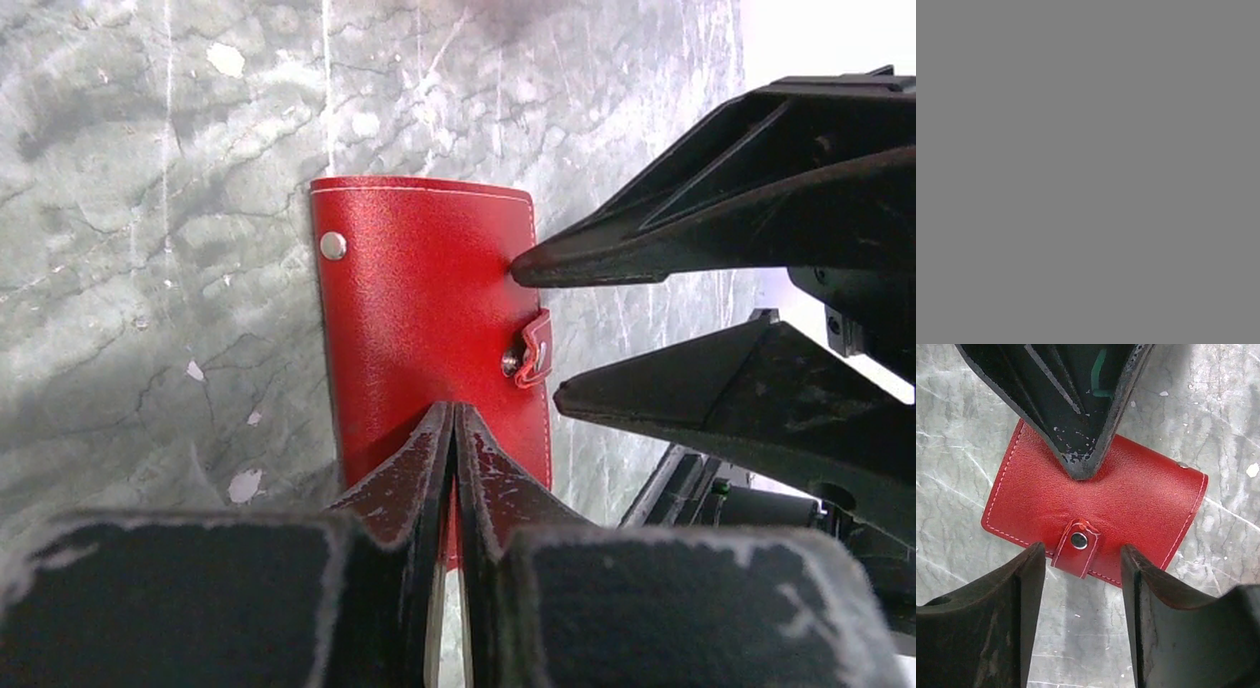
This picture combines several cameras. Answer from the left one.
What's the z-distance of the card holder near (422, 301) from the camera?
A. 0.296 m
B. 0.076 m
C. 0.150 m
C. 0.150 m
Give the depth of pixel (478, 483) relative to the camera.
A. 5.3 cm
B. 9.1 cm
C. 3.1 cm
B. 9.1 cm
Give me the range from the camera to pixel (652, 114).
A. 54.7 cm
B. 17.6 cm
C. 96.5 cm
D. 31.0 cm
D. 31.0 cm
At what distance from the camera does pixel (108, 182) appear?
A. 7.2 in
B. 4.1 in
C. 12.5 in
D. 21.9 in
B. 4.1 in
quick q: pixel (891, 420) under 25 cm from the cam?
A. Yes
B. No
A. Yes
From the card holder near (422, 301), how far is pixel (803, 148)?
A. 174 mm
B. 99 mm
B. 99 mm
